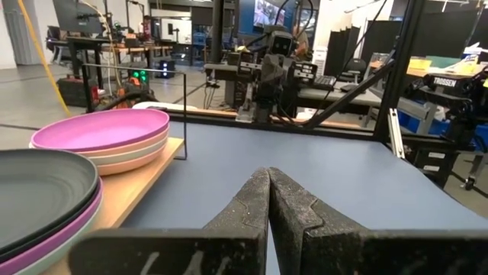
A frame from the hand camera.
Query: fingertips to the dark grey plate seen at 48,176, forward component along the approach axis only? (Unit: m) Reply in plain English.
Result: The remaining forward travel before the fingers are even with the dark grey plate seen at 48,176 is 0.13 m.
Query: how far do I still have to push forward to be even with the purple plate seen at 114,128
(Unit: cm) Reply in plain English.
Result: The remaining forward travel before the fingers are even with the purple plate seen at 114,128 is 33 cm.
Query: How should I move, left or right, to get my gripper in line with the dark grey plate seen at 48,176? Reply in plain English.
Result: From the hand's current position, the dark grey plate seen at 48,176 is to the left.
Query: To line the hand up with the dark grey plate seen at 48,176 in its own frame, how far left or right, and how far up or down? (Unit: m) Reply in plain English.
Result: The alignment correction needed for the dark grey plate seen at 48,176 in the end effector's frame is 0.22 m to the left and 0.07 m down.
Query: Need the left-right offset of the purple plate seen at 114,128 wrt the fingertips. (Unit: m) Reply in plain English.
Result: The lateral move that lines the hand up with the purple plate seen at 114,128 is 0.25 m to the left.
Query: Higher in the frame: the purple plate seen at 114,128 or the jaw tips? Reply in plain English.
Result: The purple plate seen at 114,128 is higher in the frame.
